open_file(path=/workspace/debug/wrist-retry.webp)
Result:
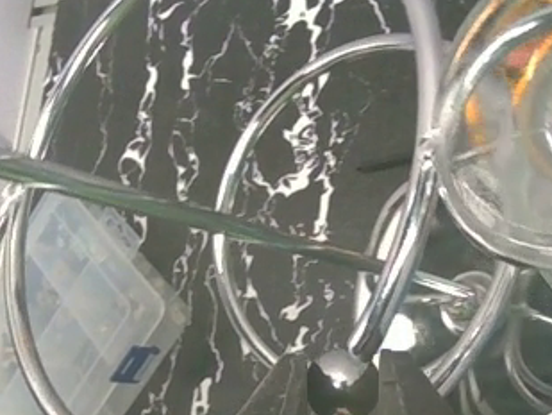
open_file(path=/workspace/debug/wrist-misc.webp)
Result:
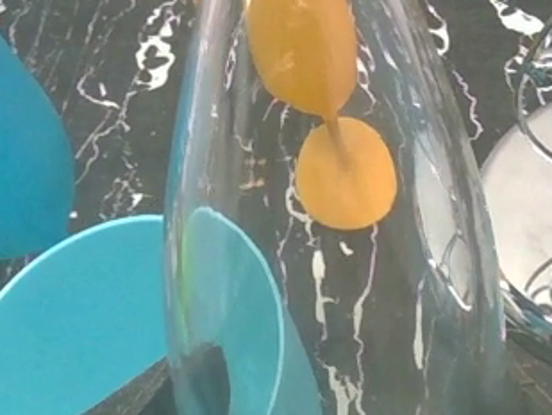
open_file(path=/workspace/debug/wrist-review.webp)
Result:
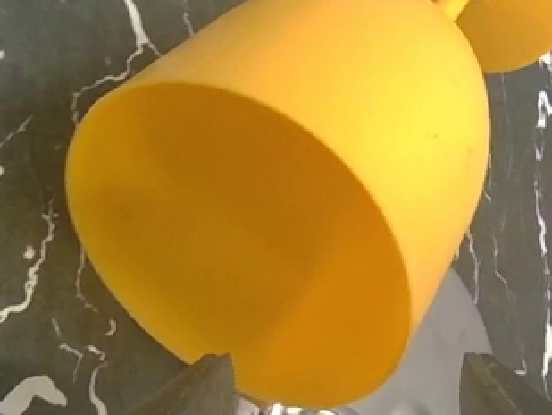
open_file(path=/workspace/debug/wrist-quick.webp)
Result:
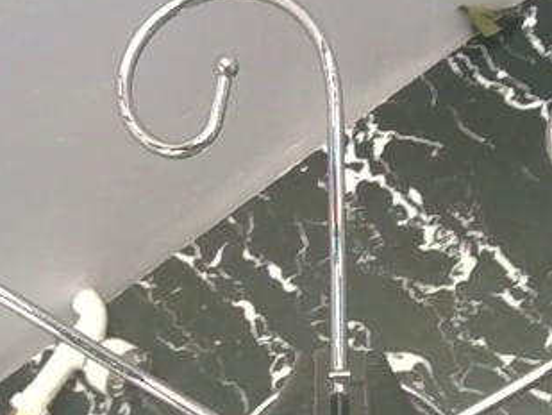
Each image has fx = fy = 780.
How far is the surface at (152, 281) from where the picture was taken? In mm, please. 586 millimeters
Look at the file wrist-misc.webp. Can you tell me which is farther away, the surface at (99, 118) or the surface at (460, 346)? the surface at (99, 118)
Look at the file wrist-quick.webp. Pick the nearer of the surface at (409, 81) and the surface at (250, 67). the surface at (250, 67)
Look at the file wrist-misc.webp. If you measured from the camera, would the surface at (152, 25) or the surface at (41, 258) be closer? the surface at (41, 258)
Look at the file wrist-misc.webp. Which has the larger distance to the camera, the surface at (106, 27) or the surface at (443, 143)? the surface at (106, 27)
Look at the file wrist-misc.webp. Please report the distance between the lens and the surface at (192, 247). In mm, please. 107 millimeters
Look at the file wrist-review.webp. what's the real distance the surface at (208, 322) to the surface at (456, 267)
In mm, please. 158 millimeters
